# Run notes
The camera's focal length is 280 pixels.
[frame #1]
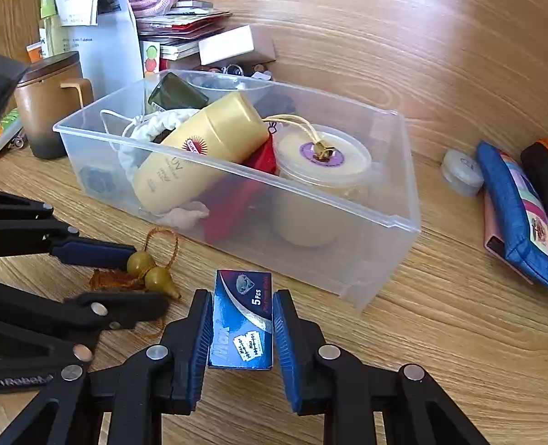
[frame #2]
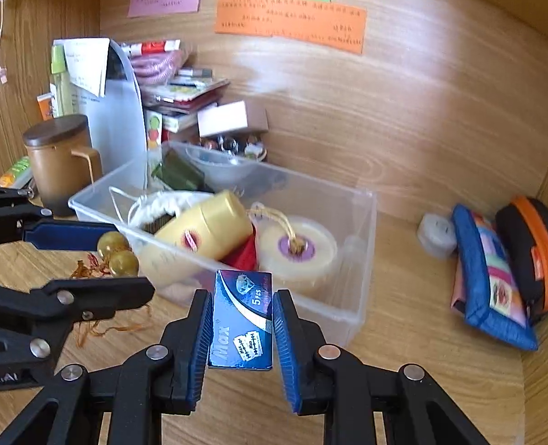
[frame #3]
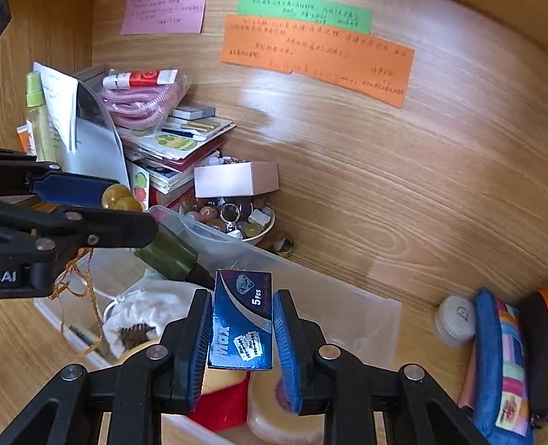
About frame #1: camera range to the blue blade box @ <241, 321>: 11.4 cm
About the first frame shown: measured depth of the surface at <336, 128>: 25.7 cm
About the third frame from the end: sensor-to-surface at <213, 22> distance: 28.9 cm
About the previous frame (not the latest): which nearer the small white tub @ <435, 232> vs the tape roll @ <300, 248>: the tape roll
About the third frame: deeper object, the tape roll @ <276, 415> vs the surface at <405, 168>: the surface at <405, 168>
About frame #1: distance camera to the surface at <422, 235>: 23.3 cm
